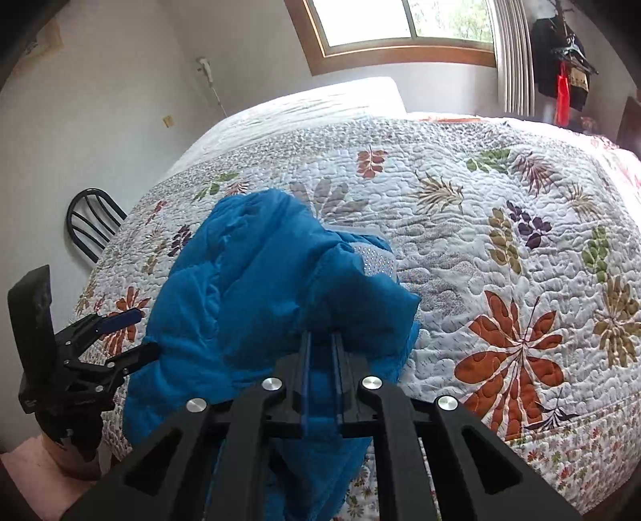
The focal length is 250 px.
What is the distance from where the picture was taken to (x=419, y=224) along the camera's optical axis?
0.281 m

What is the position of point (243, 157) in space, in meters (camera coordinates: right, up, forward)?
(-0.204, 0.311, 0.593)

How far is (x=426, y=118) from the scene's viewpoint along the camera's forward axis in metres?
0.487

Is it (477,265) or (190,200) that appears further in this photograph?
(190,200)

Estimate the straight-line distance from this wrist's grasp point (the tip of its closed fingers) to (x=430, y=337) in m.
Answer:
0.124

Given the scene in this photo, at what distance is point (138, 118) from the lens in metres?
1.088

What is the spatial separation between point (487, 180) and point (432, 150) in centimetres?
11.8

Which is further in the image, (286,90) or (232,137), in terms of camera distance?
(286,90)

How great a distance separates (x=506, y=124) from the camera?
0.380m

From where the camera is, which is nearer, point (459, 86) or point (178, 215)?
point (178, 215)

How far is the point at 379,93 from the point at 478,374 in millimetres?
881

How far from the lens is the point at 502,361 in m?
0.168

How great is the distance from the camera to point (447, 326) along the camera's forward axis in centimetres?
19.9

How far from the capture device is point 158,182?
2.683 feet

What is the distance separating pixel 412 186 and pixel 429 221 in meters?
0.091

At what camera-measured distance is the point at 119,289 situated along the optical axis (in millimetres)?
433

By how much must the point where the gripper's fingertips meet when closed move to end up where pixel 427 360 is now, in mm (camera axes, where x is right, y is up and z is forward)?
(93, -40, 61)

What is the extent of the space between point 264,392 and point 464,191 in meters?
0.351

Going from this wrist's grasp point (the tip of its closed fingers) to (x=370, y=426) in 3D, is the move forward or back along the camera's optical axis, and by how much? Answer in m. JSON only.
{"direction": "back", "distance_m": 0.061}

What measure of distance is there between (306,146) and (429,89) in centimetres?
150.0

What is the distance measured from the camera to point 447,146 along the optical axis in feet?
1.288

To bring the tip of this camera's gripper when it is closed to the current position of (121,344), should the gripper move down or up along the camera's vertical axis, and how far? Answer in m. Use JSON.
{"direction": "down", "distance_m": 0.093}

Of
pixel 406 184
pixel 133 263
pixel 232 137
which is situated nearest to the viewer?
pixel 406 184

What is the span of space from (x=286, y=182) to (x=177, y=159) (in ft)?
5.307

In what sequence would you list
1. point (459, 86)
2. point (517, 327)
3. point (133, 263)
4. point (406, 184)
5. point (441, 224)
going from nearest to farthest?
point (517, 327)
point (441, 224)
point (406, 184)
point (133, 263)
point (459, 86)

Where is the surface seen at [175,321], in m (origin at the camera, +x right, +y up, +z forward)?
(-0.111, -0.037, 0.166)

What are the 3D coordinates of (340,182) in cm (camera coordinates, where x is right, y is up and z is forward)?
(3.7, 15.1, 39.4)
